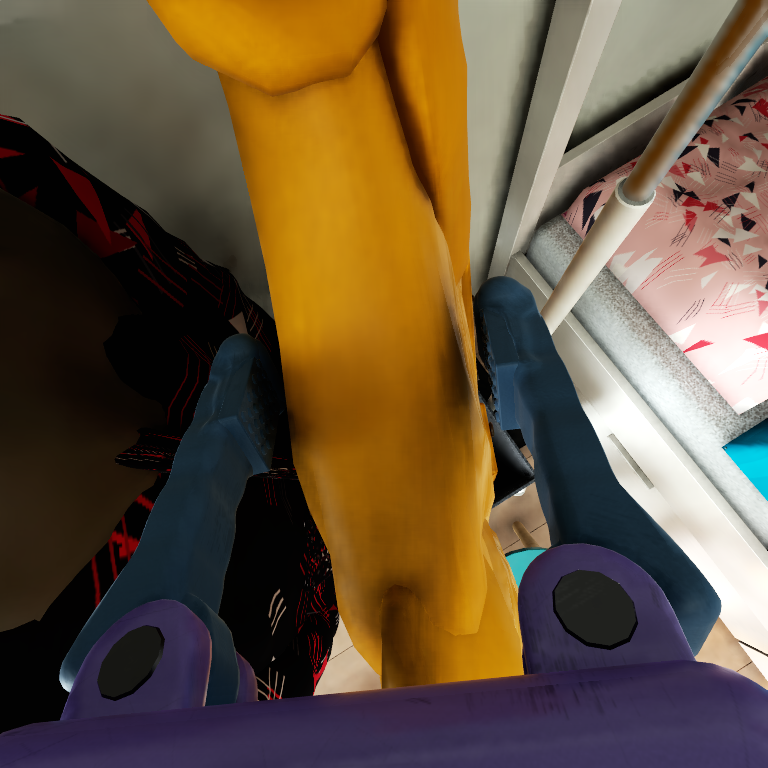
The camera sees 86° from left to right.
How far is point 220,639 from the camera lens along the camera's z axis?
0.229 feet

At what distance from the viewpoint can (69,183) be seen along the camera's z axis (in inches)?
9.02

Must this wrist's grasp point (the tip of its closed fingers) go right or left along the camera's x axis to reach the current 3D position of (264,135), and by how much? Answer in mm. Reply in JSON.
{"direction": "left", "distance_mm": 25}

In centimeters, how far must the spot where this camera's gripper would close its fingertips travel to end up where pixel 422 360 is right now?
3.3

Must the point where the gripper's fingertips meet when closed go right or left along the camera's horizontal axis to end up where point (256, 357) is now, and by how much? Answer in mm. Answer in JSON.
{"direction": "left", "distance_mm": 36}

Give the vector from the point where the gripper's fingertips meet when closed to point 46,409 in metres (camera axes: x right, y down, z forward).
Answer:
(-0.137, 0.022, 0.038)

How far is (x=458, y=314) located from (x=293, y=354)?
3.21 inches

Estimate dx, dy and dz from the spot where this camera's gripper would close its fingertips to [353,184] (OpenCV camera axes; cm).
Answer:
(-0.4, -3.6, -3.6)

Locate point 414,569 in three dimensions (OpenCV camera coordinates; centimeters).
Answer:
(0.8, 4.8, 10.7)

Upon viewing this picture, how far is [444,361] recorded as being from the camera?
0.111m

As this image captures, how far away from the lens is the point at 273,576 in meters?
0.414

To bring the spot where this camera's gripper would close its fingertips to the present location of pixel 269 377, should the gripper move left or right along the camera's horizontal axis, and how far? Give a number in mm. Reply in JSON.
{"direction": "left", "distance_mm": 33}

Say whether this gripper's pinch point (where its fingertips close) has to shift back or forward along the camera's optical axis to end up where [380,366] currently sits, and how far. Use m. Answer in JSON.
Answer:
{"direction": "back", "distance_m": 0.032}

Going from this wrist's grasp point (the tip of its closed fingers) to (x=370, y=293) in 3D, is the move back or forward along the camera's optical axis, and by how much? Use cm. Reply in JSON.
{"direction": "back", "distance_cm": 3.2}

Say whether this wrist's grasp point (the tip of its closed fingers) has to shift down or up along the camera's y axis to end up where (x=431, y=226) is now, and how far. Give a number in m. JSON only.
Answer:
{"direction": "up", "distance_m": 0.033}

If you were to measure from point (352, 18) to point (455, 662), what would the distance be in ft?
0.503

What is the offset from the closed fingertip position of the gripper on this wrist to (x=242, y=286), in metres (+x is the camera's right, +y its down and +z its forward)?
(-0.239, -0.155, 0.575)

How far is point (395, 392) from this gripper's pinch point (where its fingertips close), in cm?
3.5

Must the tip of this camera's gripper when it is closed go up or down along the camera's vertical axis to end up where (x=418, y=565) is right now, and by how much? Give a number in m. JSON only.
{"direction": "down", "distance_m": 0.059}

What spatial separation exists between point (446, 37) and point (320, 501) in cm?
12.3
